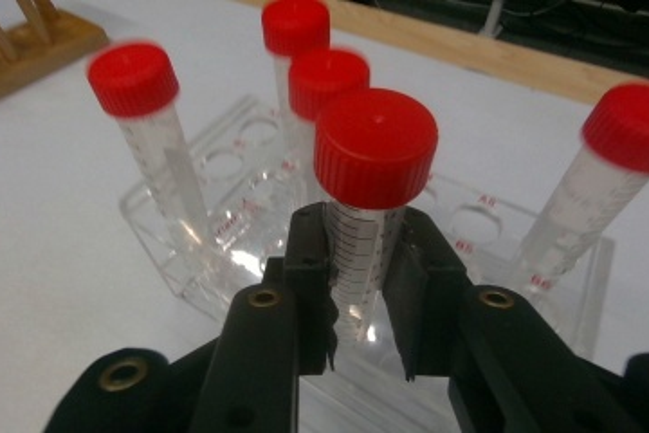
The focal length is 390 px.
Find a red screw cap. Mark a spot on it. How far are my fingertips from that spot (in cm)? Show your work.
Where the fingertips would meet: pixel (349, 239), depth ≈ 11.2 cm
Red screw cap: pixel (132, 76), depth ≈ 9.6 cm
Ahead = object depth - fingertip depth = 9.6 - 11.2 = -1.6 cm
Right of the fingertips ≈ -5.5 cm
Down from the fingertips ≈ -4.1 cm
Total distance = √(ahead² + right² + down²) = √((-1.6)² + (-5.5)² + (-4.1)²) = 7.0 cm
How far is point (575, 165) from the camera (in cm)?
10.1
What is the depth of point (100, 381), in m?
0.06
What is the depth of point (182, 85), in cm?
31.1
